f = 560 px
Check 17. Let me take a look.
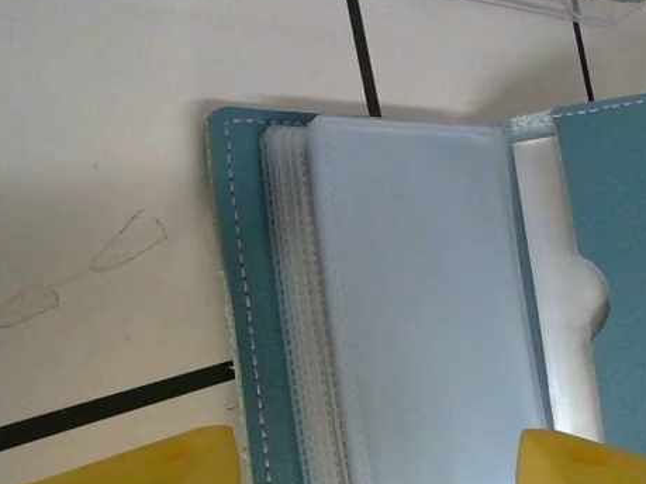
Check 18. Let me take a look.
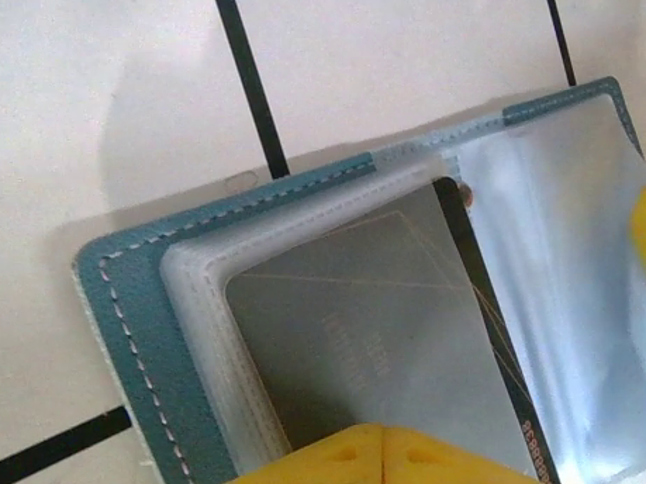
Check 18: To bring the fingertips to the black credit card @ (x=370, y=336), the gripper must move 0.001 metres to the left, 0.014 metres up and 0.015 metres forward.
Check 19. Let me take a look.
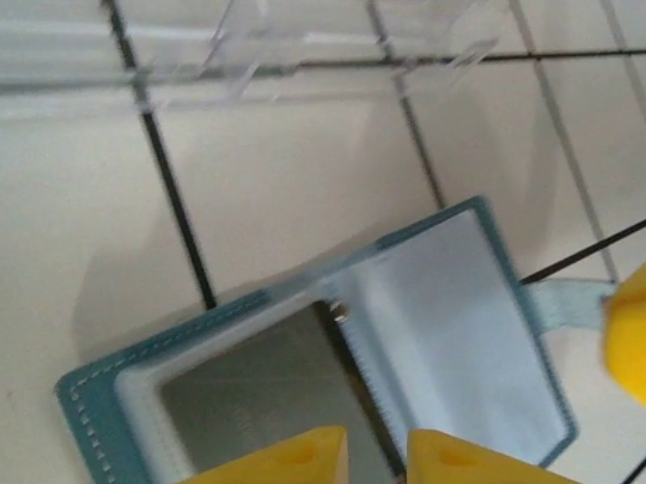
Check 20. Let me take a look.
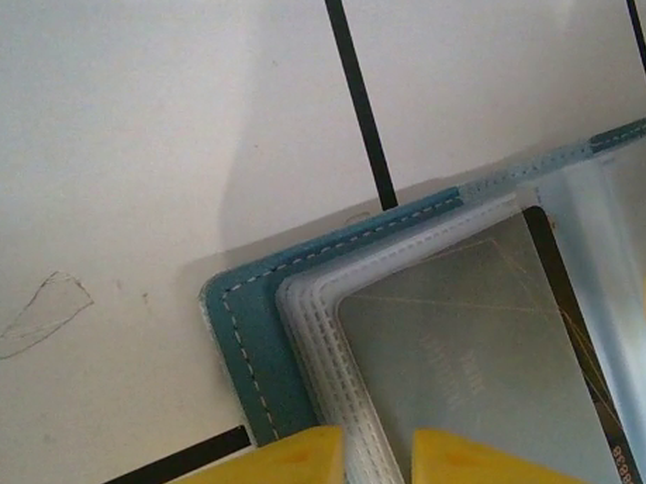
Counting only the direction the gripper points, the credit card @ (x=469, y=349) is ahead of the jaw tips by 0.019 metres.
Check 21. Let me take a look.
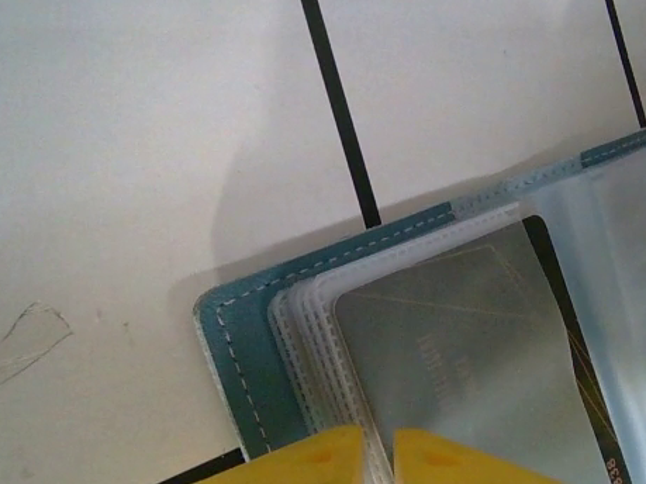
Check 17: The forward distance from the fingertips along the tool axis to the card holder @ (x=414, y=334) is 0.033 metres.
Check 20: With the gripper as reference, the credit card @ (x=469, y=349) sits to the right.
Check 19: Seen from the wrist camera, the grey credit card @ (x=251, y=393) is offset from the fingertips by 0.031 metres to the left.
